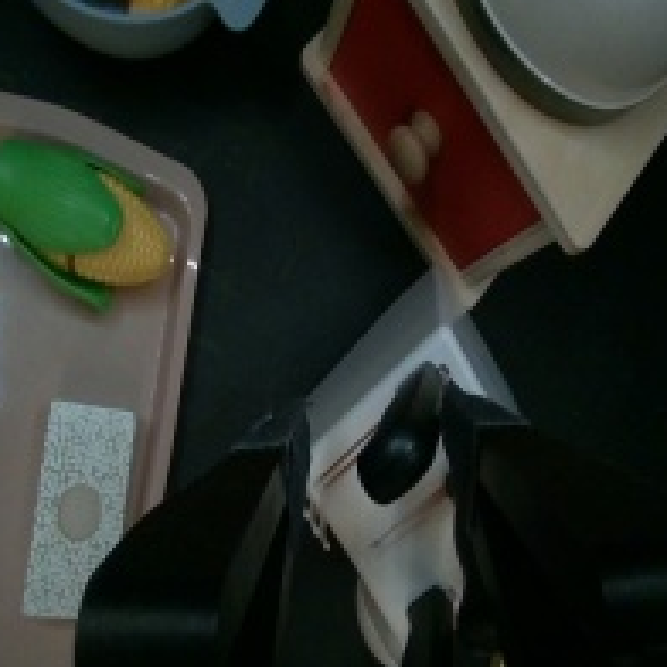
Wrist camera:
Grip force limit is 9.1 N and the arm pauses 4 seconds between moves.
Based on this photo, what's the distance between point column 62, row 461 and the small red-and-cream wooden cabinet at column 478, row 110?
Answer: 8.6 in
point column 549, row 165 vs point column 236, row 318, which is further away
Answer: point column 236, row 318
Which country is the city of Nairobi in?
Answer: Nairobi is in Kenya.
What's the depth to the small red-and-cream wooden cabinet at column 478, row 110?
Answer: 9.1 in
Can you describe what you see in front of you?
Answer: Dark gripper fingers are over a pale object with a black part, on a dark surface with a pinkish tray holding toy corn and a speckled block, a wooden cabinet with a red front, and part of a blue bowl.
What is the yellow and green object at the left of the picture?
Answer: A toy corn cob
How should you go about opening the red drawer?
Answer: Grip its round wooden knob and pull it straight out gently, keeping the cabinet steady.
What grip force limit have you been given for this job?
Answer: 9.1 N
